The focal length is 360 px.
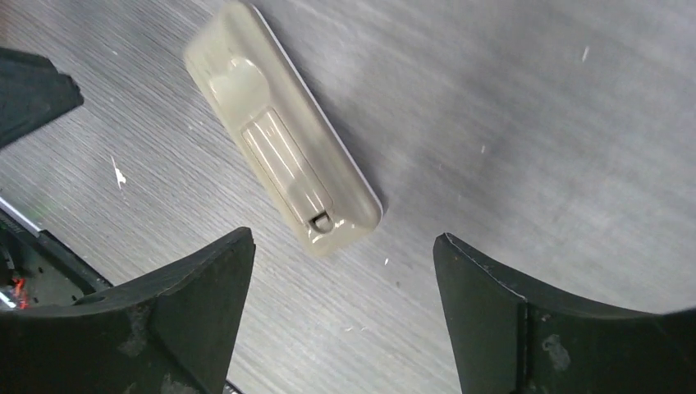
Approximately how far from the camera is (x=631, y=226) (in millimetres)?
152

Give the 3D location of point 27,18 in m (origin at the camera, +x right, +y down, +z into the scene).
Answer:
(-0.215, -0.120, 0.235)

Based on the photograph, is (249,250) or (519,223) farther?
(519,223)

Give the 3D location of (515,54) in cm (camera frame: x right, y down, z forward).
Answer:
(6.9, -6.0, 14.8)

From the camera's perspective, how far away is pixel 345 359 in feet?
0.75

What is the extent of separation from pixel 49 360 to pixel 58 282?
324 mm

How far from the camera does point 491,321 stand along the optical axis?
91 mm

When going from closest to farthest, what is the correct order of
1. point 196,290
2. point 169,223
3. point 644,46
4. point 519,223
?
point 196,290
point 644,46
point 519,223
point 169,223

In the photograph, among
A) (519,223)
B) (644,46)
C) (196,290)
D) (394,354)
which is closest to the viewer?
(196,290)

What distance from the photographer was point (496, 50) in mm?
149

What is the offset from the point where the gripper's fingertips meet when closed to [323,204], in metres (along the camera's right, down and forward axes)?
(-0.010, -0.014, 0.028)

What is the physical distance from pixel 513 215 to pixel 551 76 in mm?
63

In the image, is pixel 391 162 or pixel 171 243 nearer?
pixel 391 162

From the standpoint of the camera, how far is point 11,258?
0.30 meters

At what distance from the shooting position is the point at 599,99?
142 millimetres

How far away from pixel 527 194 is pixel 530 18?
74 millimetres

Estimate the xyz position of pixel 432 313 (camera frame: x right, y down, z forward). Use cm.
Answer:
(4.6, 6.4, 19.7)

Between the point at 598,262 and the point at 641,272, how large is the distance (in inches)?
0.67

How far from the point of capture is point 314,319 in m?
0.23

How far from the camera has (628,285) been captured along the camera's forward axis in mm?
159

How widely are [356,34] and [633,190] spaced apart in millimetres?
139

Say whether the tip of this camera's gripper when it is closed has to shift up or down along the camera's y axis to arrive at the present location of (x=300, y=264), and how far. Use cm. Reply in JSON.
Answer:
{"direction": "down", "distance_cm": 2.4}

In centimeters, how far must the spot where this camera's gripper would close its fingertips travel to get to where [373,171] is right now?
4.9

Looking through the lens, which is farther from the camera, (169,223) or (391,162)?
(169,223)

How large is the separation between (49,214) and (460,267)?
13.27 inches

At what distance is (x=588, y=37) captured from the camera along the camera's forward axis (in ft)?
0.45

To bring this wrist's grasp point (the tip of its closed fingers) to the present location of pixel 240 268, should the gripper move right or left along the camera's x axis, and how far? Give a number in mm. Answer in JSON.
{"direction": "left", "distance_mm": 38}
